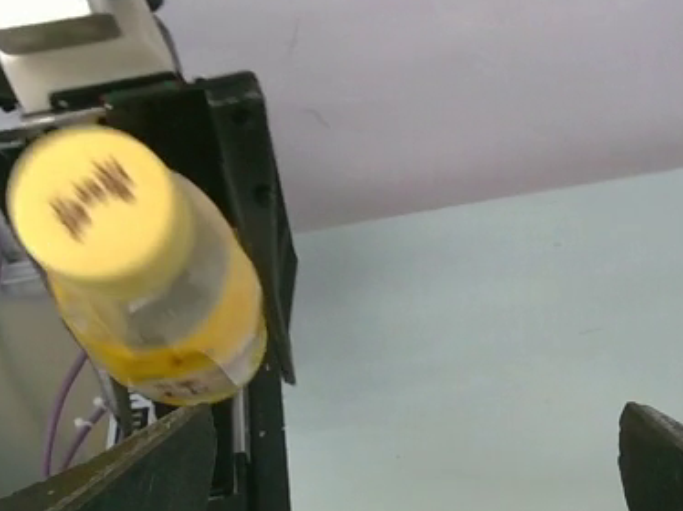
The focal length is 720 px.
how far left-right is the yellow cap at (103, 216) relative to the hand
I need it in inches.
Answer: left: 3.0
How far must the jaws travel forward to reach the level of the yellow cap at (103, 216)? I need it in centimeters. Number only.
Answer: 5.0
